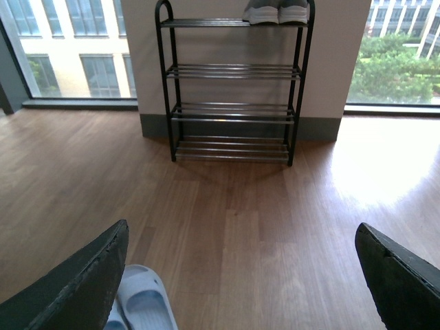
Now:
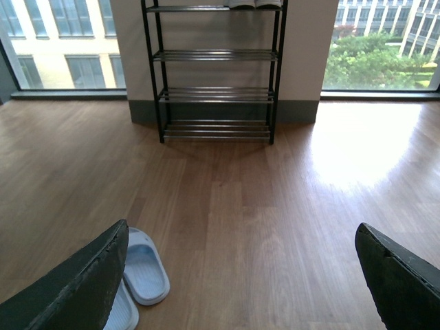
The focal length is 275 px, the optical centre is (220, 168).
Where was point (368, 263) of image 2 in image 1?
on the gripper
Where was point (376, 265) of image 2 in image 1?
on the gripper
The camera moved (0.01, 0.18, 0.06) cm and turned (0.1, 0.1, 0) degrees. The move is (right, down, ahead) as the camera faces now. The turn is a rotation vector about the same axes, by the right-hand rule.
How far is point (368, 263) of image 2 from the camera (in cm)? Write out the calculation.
Same point in image 1: it moves with the camera, so can't triangulate
Estimated depth ≈ 9.1 cm
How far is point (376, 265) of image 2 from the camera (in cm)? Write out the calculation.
Same point in image 1: it moves with the camera, so can't triangulate
Estimated depth ≈ 8.7 cm
